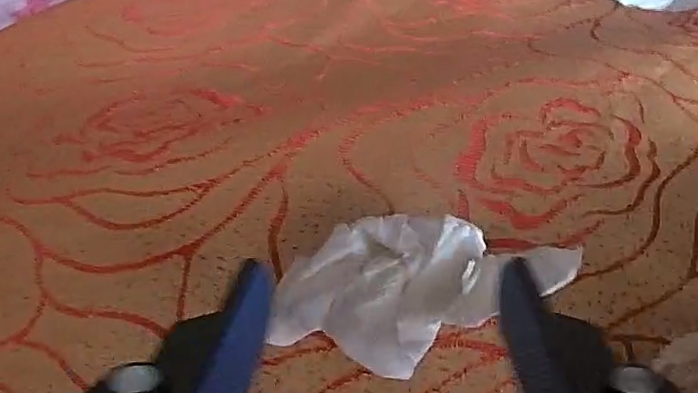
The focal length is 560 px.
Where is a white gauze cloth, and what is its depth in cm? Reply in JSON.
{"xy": [387, 280], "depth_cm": 13.1}
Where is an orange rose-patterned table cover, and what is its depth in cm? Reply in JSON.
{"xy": [73, 190], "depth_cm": 17.1}
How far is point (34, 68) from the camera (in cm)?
23.0
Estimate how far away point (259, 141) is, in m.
0.19
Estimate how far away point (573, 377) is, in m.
0.08
